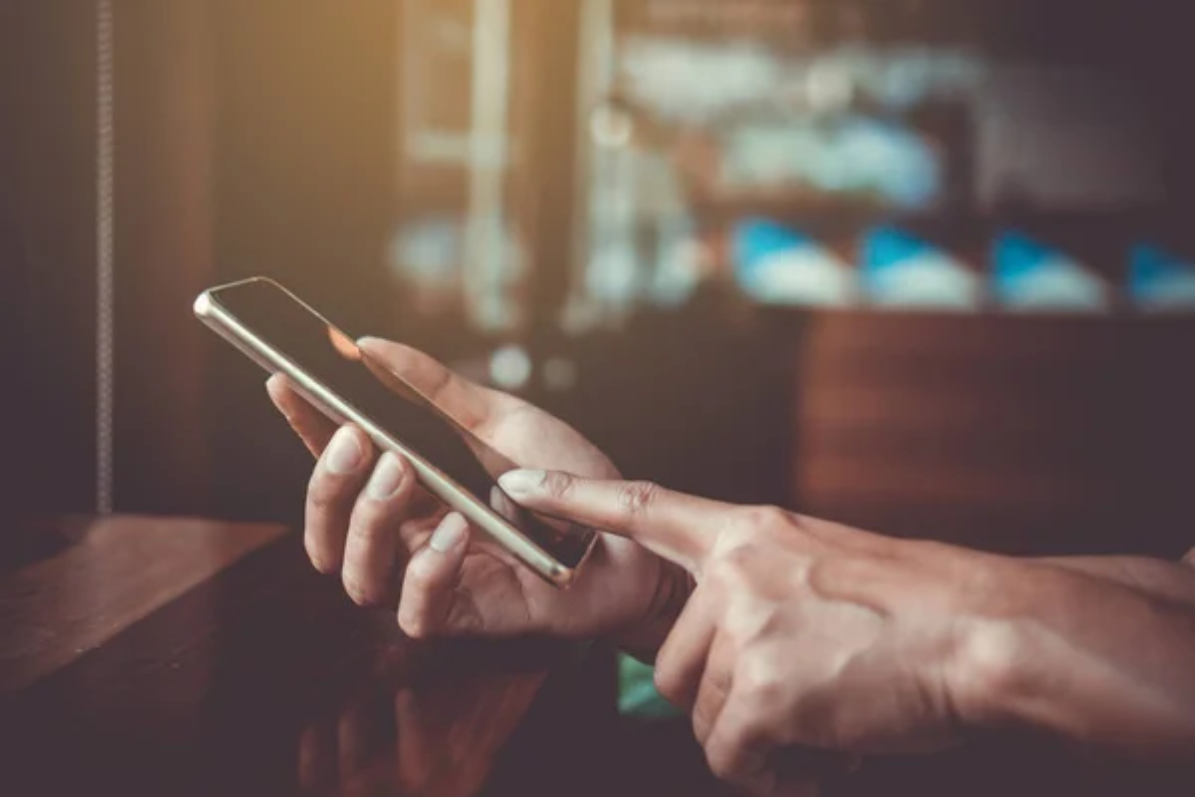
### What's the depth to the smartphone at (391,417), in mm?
578mm.

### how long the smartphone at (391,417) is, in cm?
14.0cm.

